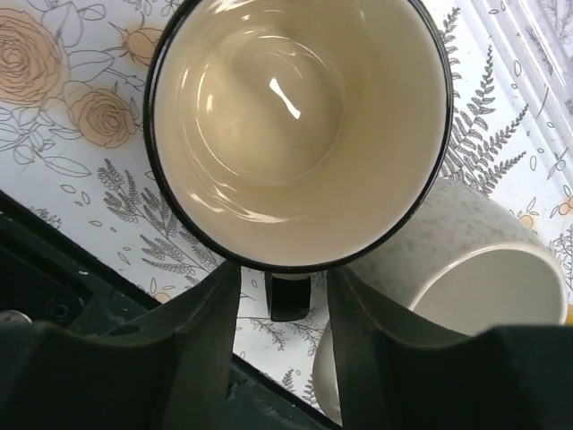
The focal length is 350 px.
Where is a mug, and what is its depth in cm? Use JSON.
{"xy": [283, 105], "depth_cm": 17.0}
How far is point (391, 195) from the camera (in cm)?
11.6
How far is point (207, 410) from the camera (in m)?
0.08
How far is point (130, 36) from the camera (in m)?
0.15
